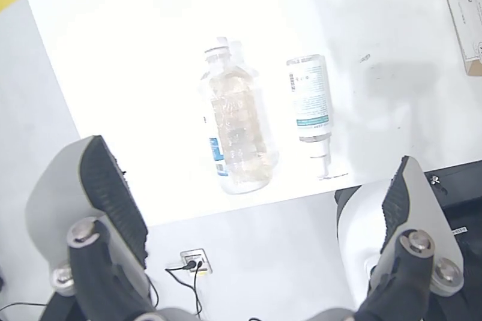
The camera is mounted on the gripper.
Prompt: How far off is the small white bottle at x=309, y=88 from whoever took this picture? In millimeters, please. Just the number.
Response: 315

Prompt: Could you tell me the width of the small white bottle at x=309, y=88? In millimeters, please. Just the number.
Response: 39

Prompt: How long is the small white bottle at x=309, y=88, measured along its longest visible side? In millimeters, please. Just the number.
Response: 143

